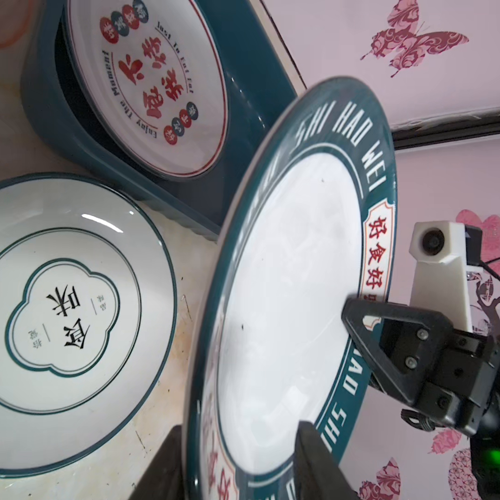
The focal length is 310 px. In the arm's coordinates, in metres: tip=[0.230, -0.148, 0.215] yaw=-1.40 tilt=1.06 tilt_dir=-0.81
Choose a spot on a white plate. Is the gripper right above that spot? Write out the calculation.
White plate: pixel (30, 314)
Spot straight below the gripper: (214, 437)
Gap right in the picture ≈ 0.024 m, ignoring height (the point only appears left of the landing spot because of the viewpoint)
Gap up in the picture ≈ 0.024 m
Picture right, in the arm's axes = (cos(yaw), sin(yaw)) = (cos(-1.40), sin(-1.40)) = (0.170, -0.985)
Picture up, in the arm's axes = (-sin(yaw), cos(yaw)) = (0.985, 0.170)
Move = gap right · picture right + gap up · picture up = 0.024 · (0.170, -0.985) + 0.024 · (0.985, 0.170) = (0.028, -0.020) m
New position = tip + move = (0.230, -0.148) + (0.028, -0.020) = (0.258, -0.168) m
Length of the move = √(0.028² + (-0.020)²) = 0.034 m
Lined up (within 0.02 m)? 0.034 ≥ 0.02, so no
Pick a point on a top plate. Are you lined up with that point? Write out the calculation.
Top plate: pixel (144, 53)
Spot straight below the gripper: (214, 437)
Gap right in the picture ≈ 0.112 m, ignoring height (the point only appears left of the landing spot because of the viewpoint)
Gap up in the picture ≈ 0.249 m
Picture right, in the arm's axes = (cos(yaw), sin(yaw)) = (cos(-1.40), sin(-1.40)) = (0.170, -0.985)
Picture up, in the arm's axes = (-sin(yaw), cos(yaw)) = (0.985, 0.170)
Move = gap right · picture right + gap up · picture up = 0.112 · (0.170, -0.985) + 0.249 · (0.985, 0.170) = (0.264, -0.068) m
New position = tip + move = (0.230, -0.148) + (0.264, -0.068) = (0.494, -0.216) m
Length of the move = √(0.264² + (-0.068)²) = 0.273 m
Lined up (within 0.02 m)? 0.273 ≥ 0.02, so no
